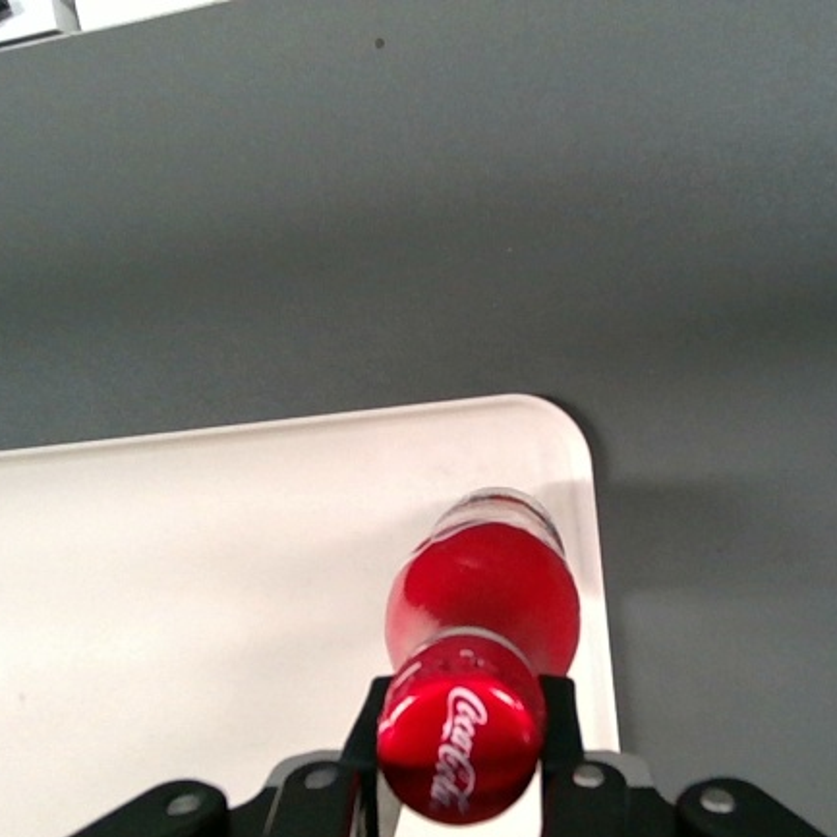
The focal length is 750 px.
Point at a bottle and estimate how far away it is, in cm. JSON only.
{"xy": [451, 694], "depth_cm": 12.2}
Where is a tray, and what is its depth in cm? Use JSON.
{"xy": [120, 617], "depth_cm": 37.0}
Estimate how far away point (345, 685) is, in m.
0.36
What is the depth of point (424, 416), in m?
0.35
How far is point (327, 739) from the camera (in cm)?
36.8
